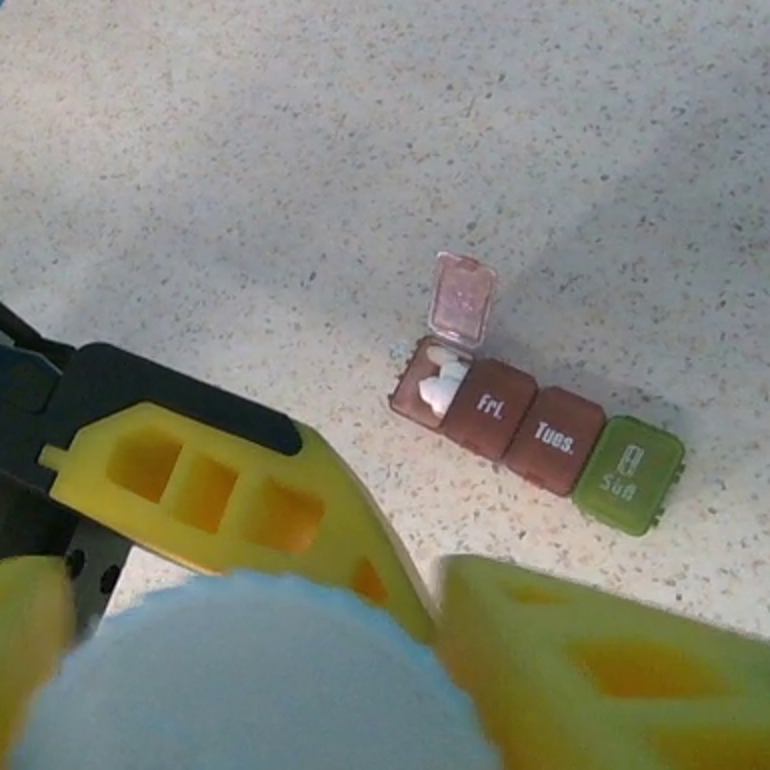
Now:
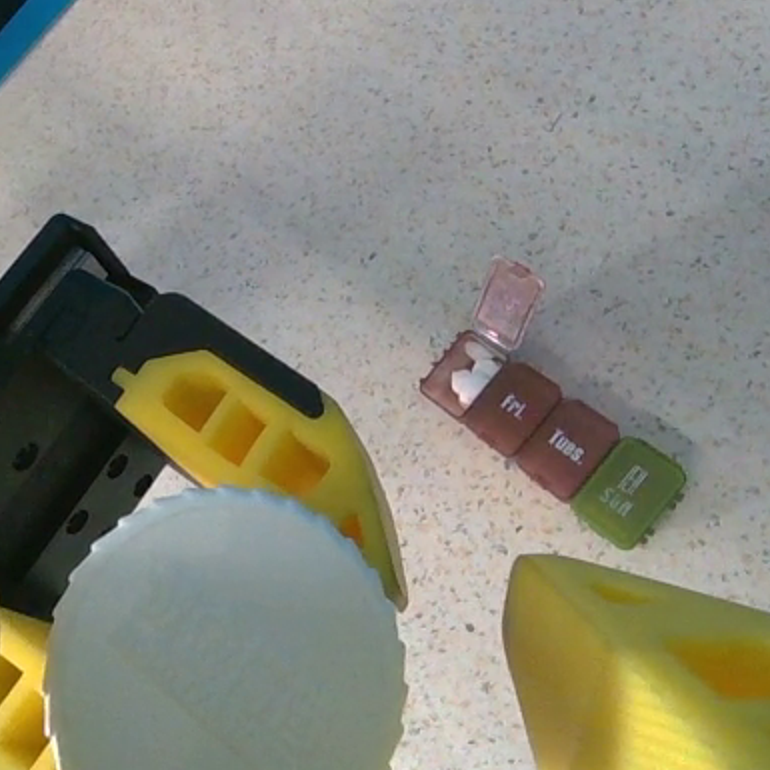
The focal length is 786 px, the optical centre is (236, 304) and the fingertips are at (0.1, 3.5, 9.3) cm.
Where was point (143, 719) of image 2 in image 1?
out of view
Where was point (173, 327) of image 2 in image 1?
[101, 383]
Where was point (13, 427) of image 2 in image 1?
out of view
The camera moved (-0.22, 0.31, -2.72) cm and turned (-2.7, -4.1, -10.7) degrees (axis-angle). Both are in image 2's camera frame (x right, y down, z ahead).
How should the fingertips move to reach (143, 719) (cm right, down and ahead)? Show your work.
Same point in image 1: out of view, so can't triangulate
Depth ≈ 8.5 cm
Right of the camera = (x - centre x) * depth / focal length = (143 - 236) * 8.5 / 786 = -1.0 cm
Down from the camera = (y - centre y) * depth / focal length = (719 - 304) * 8.5 / 786 = 4.5 cm
From the fingertips = (right, down, depth) - fingertips = (-1.0, 4.5, 8.5) - (0.1, 3.5, 9.3) = (-1.1, 1.0, -0.8) cm
Between the fingers? yes
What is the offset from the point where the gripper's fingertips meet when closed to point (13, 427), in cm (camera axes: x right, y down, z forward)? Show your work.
Same point in image 1: out of view, so can't triangulate
Depth ≈ 16.0 cm
Right of the camera = (x - centre x) * depth / focal length = (13 - 236) * 16.0 / 786 = -4.5 cm
Down from the camera = (y - centre y) * depth / focal length = (427 - 304) * 16.0 / 786 = 2.5 cm
From the fingertips = (right, down, depth) - fingertips = (-4.5, 2.5, 16.0) - (0.1, 3.5, 9.3) = (-4.6, -1.0, 6.7) cm
Between the fingers? no
